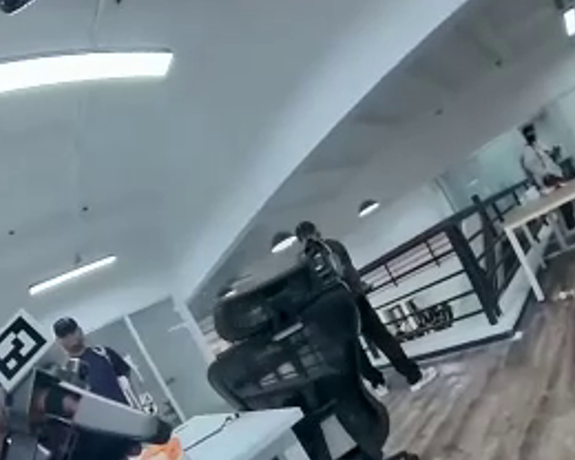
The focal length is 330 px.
> What's the length of the vector from the surface at 370,436 to the surface at 82,98? Tell me briefly.
approx 3.25m
> If I drew a straight line from the surface at 452,231 to the surface at 96,71, how long would it be? Tell me briefly.
Around 2.62m, point to point.
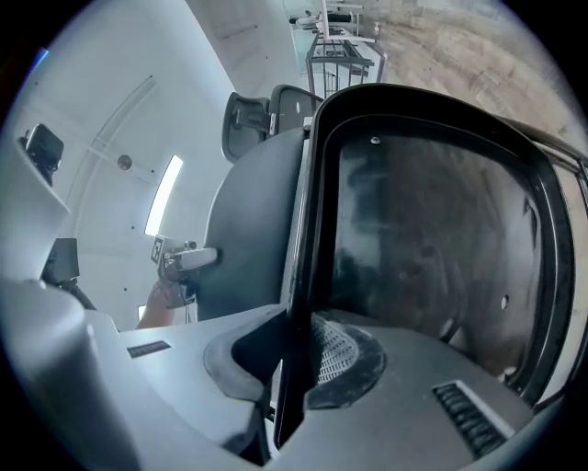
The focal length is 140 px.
> What's the length of the vector from the surface at 188,131 to the surface at 183,226? Tell me briefly.
approx 1.93m
> If I drew a straight line from the surface at 214,121 to the surface at 261,124, how long would it be? Tell me briefly.
Around 2.89m, point to point.
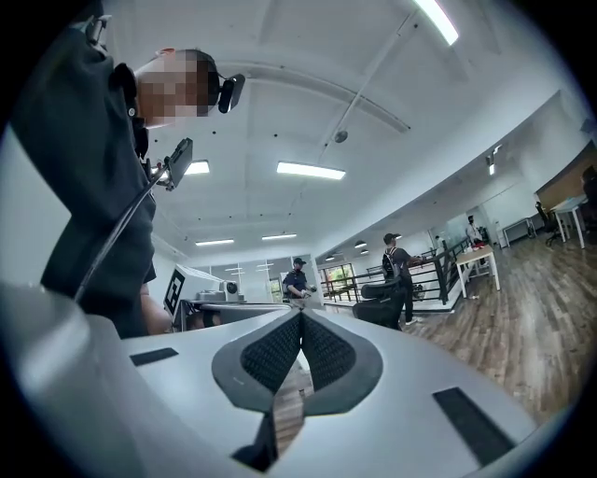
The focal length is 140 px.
> What's the length of the vector from the surface at 373,130 to the surface at 235,174? Tell me briefly.
approx 2.85m
> If I drew a straight line from the surface at 244,200 to the surface at 256,141, how long would it be? Tell me briefly.
Around 1.60m, point to point.
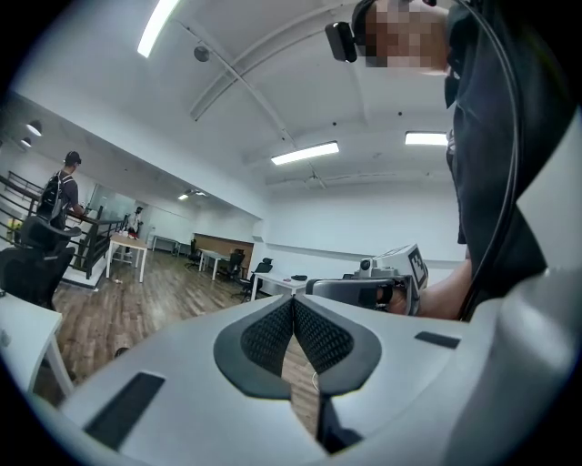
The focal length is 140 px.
> What's the length of the vector from the surface at 347,263 to the surface at 349,197? Tell me briefly.
approx 1.57m
> If I drew a straight line from the surface at 366,147 to the surface at 214,299, how long would it be? Tell me briefly.
Around 4.30m, point to point.
